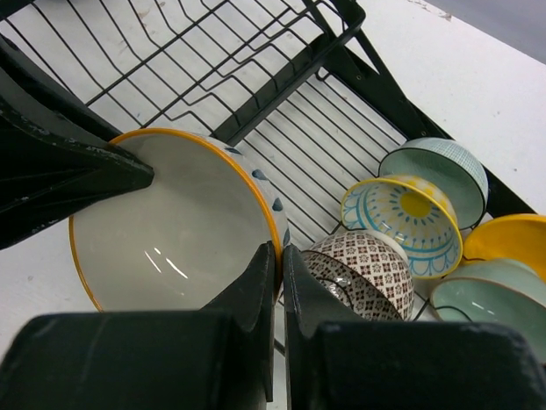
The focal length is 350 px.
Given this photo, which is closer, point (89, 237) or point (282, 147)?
point (89, 237)

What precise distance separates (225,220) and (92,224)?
0.07 meters

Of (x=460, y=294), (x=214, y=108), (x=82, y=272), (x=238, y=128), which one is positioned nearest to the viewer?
(x=82, y=272)

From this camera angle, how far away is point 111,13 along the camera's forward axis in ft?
1.39

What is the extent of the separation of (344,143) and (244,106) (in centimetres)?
18.3

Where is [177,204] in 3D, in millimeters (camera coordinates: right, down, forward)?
(-52, 0, 191)

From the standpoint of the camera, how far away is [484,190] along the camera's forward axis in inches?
12.25

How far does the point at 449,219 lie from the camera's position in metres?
0.28

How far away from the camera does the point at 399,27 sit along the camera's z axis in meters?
0.48

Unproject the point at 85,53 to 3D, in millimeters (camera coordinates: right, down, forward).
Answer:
(-217, -175, 406)

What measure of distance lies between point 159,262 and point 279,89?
0.17 meters

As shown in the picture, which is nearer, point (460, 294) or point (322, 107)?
point (460, 294)

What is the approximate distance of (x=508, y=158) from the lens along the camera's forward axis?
0.45 m

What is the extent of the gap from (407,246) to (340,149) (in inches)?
5.42

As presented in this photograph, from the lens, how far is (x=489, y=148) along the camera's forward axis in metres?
0.45

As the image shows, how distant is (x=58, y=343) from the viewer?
32 millimetres

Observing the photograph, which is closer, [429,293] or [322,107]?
[429,293]

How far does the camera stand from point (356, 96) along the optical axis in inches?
17.08

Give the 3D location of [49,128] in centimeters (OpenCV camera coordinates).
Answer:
(-7.5, -2.6, 11.7)

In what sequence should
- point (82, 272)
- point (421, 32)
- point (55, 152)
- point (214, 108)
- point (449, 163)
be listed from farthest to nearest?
point (421, 32) > point (214, 108) > point (449, 163) > point (82, 272) > point (55, 152)

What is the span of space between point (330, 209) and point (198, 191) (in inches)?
9.29

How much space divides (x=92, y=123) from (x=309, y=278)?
11.5 cm

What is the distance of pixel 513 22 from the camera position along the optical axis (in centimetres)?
49.8
